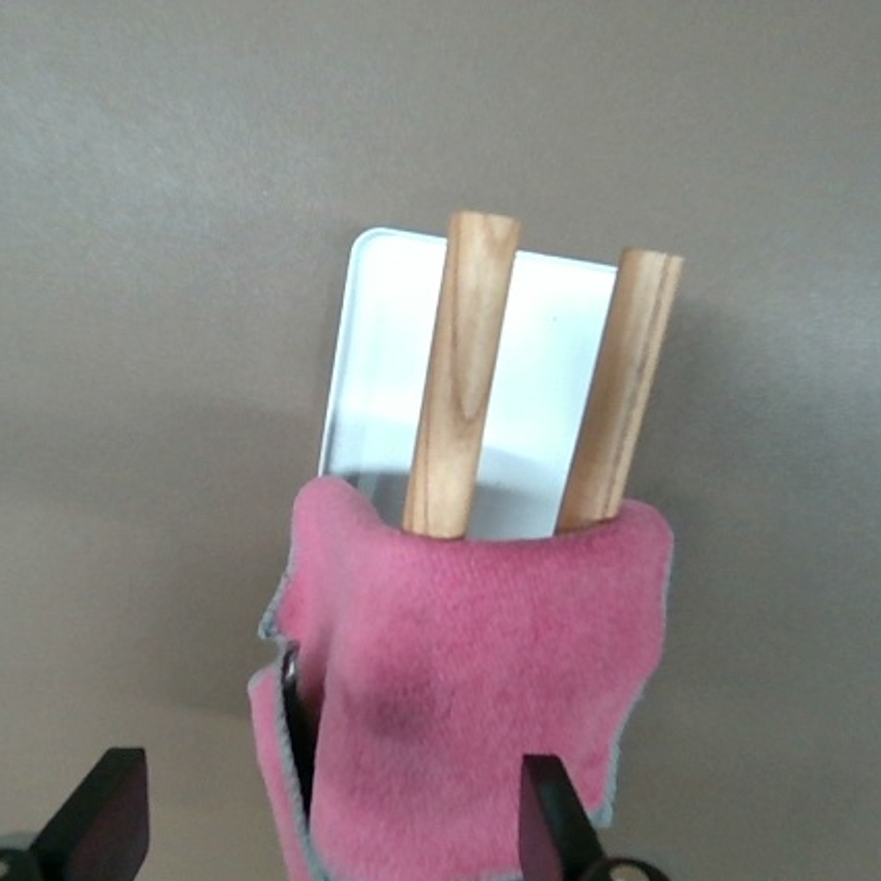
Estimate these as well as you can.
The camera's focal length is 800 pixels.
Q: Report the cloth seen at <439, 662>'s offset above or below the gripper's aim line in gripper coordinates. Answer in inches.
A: 1.0 in up.
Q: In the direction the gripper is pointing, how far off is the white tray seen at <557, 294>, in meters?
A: 0.132 m.
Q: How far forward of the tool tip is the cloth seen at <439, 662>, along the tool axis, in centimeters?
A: 2.0 cm.
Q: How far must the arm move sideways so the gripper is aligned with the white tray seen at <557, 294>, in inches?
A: 2.8 in right.
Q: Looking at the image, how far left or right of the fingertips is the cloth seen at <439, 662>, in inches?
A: 0.9 in right.
